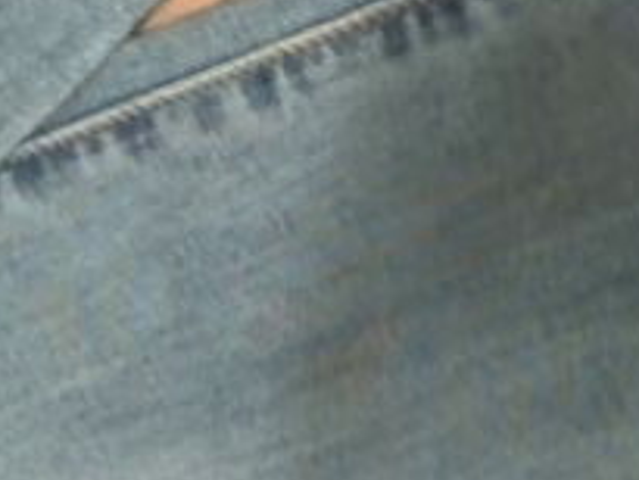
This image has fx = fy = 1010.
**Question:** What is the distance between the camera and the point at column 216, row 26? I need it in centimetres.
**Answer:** 20.2cm

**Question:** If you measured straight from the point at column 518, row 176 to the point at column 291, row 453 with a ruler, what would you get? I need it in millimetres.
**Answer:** 79mm

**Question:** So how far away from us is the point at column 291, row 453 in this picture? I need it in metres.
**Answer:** 0.227m

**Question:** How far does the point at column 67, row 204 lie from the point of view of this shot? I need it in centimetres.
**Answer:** 21.4cm

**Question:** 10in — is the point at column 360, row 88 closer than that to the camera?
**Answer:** Yes

